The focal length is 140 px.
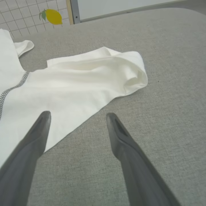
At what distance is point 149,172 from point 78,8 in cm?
109.2

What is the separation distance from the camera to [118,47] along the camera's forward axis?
10.70 inches

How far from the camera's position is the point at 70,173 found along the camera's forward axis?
0.481 feet

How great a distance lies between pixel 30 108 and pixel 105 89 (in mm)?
108

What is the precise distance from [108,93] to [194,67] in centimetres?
14.6

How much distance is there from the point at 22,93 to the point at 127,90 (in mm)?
146

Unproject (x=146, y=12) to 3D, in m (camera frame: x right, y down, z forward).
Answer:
(0.107, -0.224, 0.371)

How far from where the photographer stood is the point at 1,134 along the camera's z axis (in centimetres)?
16.3

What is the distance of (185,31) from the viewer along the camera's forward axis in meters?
0.31

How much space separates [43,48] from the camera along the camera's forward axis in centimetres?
27.7

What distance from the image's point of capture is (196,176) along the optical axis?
0.16m

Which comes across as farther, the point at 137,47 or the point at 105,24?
the point at 105,24

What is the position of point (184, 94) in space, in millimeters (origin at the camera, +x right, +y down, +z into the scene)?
(108, -12, 215)

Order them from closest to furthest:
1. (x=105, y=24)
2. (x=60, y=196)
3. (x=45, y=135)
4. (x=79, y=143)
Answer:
(x=45, y=135), (x=60, y=196), (x=79, y=143), (x=105, y=24)

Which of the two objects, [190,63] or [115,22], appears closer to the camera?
[190,63]

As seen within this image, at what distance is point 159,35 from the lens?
0.985 feet

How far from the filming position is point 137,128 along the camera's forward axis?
0.597ft

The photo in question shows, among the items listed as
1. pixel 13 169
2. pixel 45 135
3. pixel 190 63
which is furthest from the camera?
pixel 190 63

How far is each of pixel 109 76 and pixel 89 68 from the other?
3.5cm

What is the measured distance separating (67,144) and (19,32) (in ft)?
2.82

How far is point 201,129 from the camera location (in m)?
0.19

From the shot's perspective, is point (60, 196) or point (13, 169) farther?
point (60, 196)

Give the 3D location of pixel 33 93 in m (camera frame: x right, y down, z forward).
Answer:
(-0.096, -0.013, 0.183)
